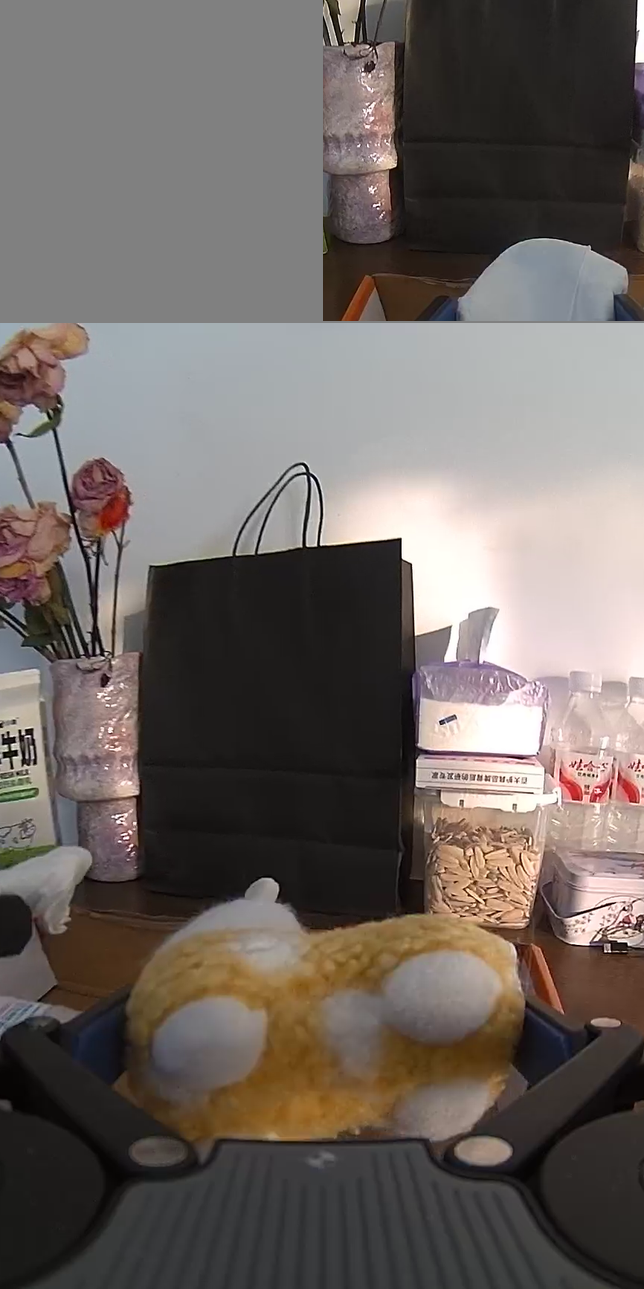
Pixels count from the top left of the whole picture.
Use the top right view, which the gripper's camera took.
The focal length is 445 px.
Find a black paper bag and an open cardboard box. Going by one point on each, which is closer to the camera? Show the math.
Black paper bag: pixel (520, 109), depth ≈ 47.0 cm
Open cardboard box: pixel (360, 311), depth ≈ 26.8 cm
Comparison: 26.8 < 47.0
Closer to the camera: open cardboard box
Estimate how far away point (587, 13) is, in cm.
43.6
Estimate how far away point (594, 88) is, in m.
0.457
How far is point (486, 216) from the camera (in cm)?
50.1
